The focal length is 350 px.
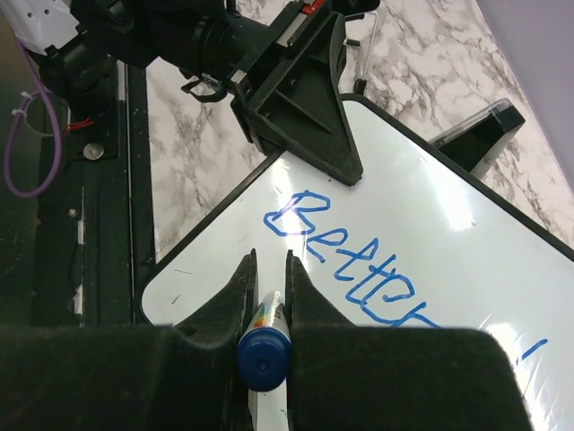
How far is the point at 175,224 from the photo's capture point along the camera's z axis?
0.519 meters

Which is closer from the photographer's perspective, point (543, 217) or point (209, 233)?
point (209, 233)

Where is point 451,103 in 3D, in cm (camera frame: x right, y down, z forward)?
(30.5, -21.4, 65.9)

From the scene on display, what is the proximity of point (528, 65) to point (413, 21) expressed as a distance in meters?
0.242

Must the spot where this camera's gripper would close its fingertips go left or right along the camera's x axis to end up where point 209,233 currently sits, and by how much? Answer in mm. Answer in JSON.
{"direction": "left", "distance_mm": 45}

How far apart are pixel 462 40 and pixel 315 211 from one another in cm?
70.3

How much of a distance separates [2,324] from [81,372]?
1.822 feet

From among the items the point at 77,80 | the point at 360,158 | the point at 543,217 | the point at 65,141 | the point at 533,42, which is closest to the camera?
the point at 360,158

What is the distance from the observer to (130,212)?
0.522m

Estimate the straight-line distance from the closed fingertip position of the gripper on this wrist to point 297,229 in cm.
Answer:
7.8

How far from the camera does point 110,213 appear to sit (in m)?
0.516

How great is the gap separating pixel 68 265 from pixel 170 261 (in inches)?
13.77

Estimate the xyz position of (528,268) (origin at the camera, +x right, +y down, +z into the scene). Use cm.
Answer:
(14.6, 3.1, 21.2)

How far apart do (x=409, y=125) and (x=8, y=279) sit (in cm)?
66.2

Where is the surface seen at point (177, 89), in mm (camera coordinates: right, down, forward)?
(-194, -221, 604)

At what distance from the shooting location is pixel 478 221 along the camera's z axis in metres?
0.223

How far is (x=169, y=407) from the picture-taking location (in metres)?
0.036

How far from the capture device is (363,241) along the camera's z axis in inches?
8.83

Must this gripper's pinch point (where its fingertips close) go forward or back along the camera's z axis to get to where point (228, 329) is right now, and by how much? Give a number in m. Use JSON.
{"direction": "back", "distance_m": 0.077}

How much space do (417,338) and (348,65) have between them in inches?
27.72

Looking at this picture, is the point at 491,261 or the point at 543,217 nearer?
the point at 491,261

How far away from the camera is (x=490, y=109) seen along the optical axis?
0.402 meters

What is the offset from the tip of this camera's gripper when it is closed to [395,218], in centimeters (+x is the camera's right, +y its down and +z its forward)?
(7.5, -1.9, 7.7)

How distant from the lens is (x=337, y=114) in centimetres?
23.4

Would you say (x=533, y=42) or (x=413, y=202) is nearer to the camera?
(x=413, y=202)

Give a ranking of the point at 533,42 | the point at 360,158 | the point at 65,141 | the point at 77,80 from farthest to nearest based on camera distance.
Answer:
the point at 533,42 → the point at 65,141 → the point at 77,80 → the point at 360,158

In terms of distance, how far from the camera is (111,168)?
54.0cm
